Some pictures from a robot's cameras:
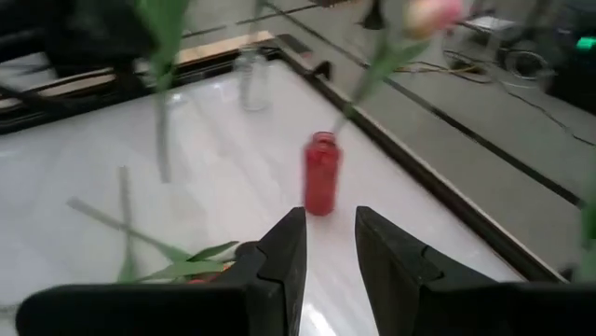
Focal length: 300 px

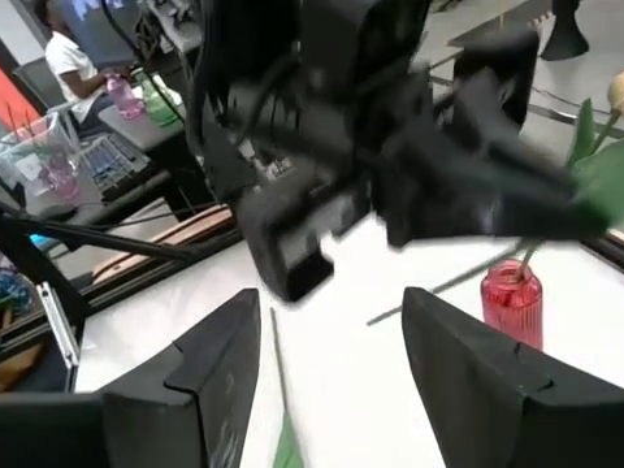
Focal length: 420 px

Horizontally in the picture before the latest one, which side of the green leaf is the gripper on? Right.
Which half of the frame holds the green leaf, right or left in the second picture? Right.
